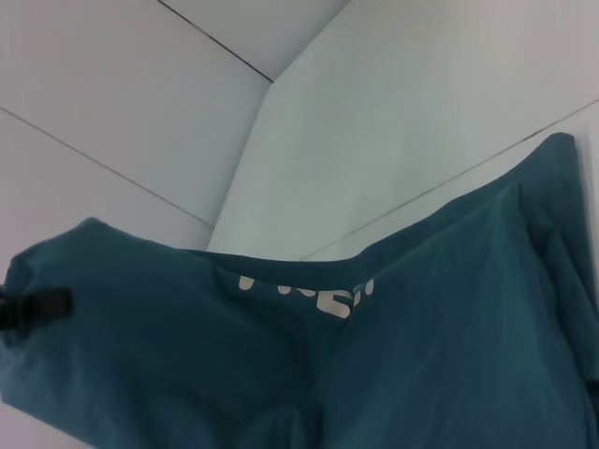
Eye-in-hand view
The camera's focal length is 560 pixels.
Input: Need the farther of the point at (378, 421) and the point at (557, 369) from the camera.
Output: the point at (378, 421)
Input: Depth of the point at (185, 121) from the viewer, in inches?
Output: 43.9 in
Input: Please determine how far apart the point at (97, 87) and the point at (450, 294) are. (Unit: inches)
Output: 32.4 in
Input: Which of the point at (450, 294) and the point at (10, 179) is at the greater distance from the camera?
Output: the point at (10, 179)
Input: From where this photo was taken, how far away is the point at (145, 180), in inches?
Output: 41.0 in
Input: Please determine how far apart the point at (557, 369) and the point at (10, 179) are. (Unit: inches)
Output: 33.9 in
